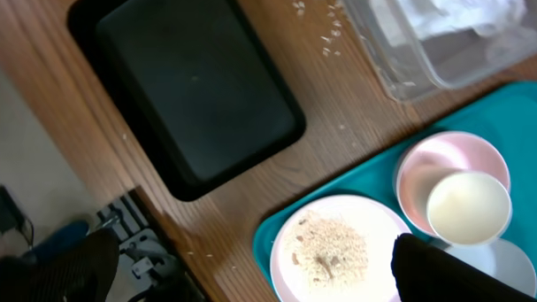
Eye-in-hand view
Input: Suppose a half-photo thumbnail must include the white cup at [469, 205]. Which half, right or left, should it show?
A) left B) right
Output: B) right
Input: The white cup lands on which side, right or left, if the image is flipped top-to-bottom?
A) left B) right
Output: B) right
